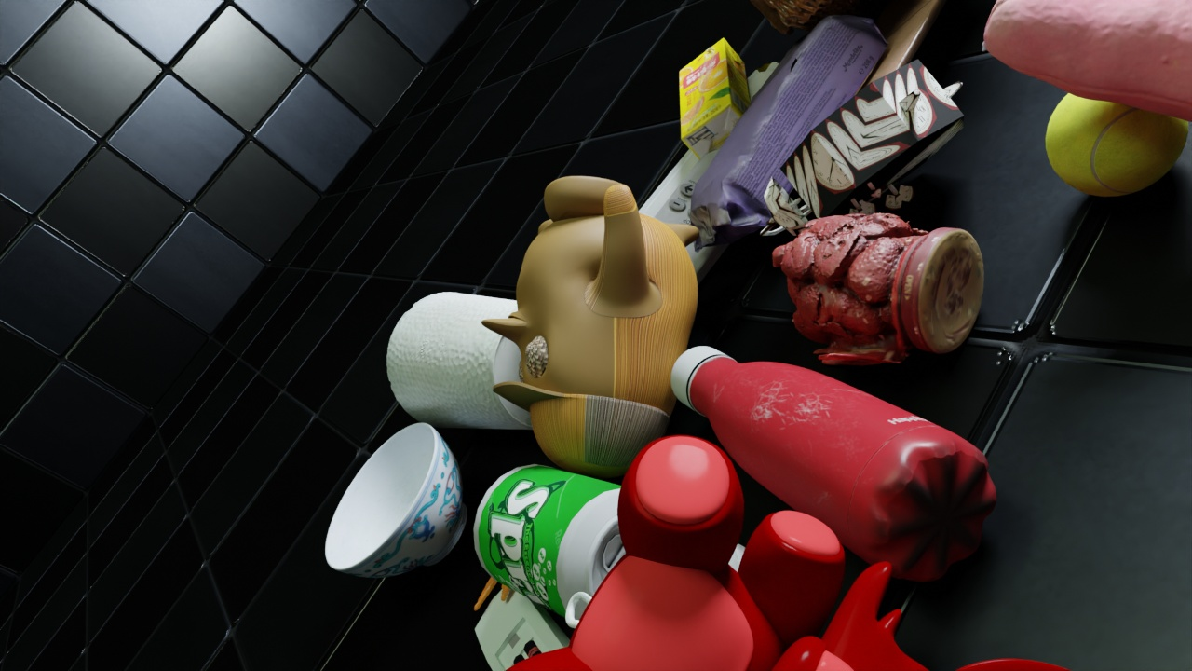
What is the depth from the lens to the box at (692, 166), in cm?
82.1
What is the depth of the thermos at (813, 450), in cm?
49.1
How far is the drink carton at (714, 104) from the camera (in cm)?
81.2
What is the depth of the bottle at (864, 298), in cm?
51.1
